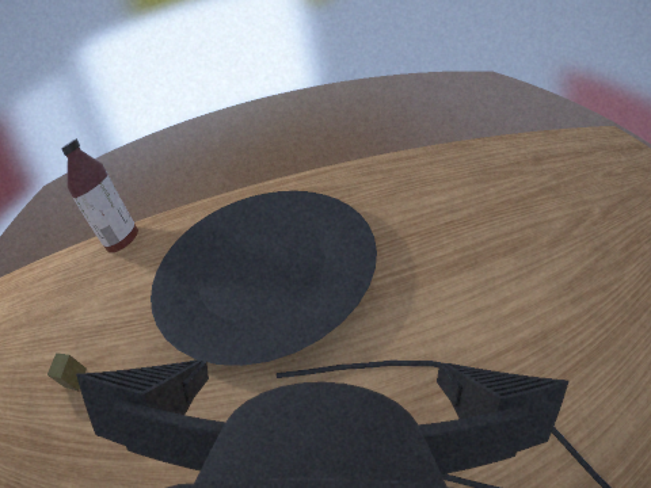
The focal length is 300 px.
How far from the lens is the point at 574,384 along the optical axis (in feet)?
0.560

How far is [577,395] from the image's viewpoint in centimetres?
16.3

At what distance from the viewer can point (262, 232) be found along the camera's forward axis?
1.237 feet

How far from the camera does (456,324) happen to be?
0.244 m

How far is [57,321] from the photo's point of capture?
0.302 metres

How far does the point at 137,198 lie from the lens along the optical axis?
2172 millimetres

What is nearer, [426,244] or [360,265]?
[360,265]

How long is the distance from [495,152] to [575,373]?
422mm

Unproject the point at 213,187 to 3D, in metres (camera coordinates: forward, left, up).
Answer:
(2.028, 0.812, 0.410)

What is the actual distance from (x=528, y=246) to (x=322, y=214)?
0.260 meters

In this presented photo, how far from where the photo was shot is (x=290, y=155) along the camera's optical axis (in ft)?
7.322

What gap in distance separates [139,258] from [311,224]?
0.265 meters

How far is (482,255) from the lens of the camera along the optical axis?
29.9 cm

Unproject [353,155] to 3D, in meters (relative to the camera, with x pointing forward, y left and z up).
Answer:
(2.078, -0.202, 0.642)

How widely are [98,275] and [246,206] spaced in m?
0.266

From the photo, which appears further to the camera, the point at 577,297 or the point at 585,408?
the point at 577,297
